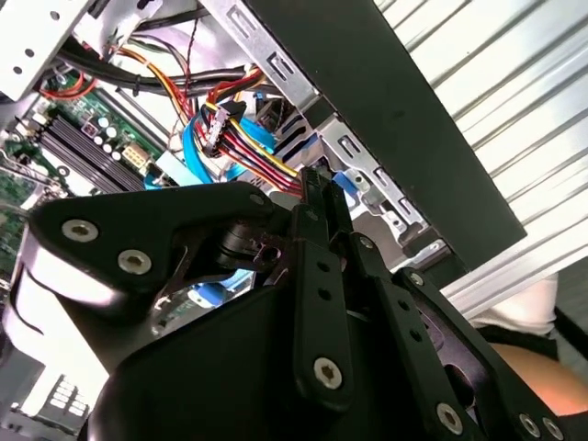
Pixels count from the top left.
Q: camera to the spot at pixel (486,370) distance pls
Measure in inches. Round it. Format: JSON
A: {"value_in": 4}
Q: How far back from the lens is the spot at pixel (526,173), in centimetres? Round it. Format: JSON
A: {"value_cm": 38}
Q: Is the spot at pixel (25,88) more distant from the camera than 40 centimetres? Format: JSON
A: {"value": false}
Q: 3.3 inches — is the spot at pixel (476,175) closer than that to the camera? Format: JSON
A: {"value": false}
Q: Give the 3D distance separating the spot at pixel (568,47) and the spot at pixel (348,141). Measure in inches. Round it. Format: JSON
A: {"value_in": 11}
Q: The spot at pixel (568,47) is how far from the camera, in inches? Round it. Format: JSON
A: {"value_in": 12}
